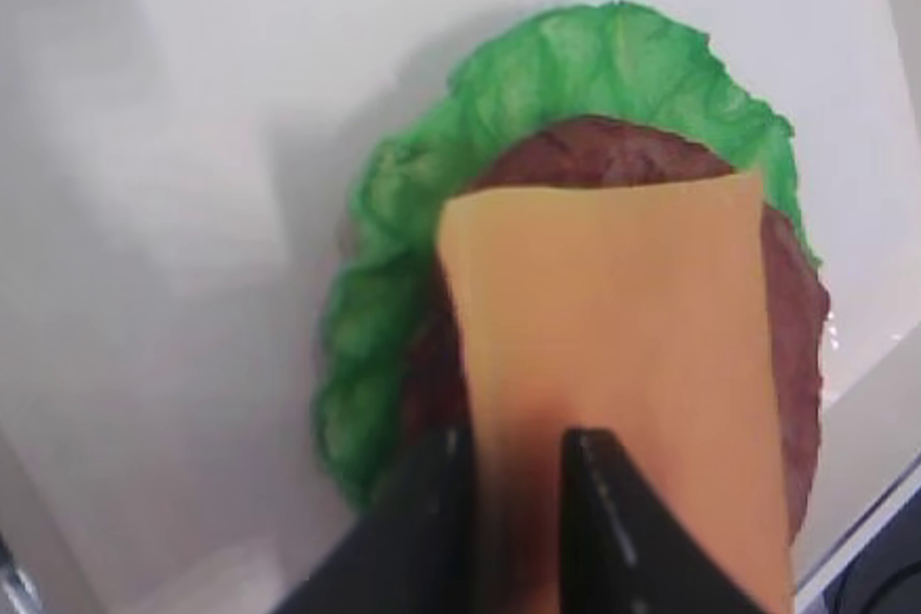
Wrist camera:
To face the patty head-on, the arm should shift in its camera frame up.
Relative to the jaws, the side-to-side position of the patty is 1.0 centimeters to the right.
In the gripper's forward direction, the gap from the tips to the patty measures 4.6 centimeters.
